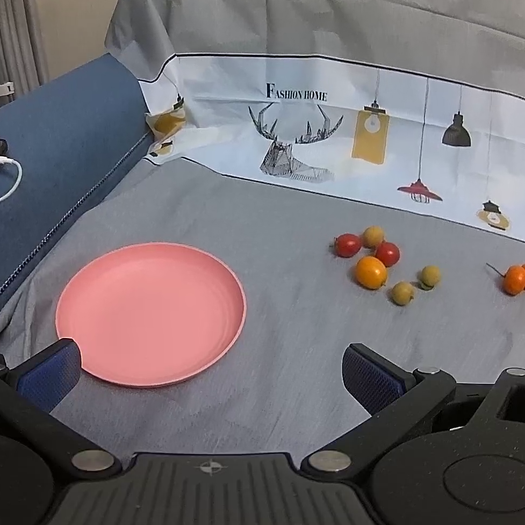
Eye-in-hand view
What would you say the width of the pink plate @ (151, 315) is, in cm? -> roughly 19.8 centimeters
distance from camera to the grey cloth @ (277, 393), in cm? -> roughly 35.2 centimeters
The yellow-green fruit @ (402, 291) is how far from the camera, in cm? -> roughly 42.4 centimeters
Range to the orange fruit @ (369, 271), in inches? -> roughly 17.6 inches
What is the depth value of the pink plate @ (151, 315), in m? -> roughly 0.421 meters
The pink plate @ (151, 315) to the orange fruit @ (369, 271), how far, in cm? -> roughly 25.3 centimeters
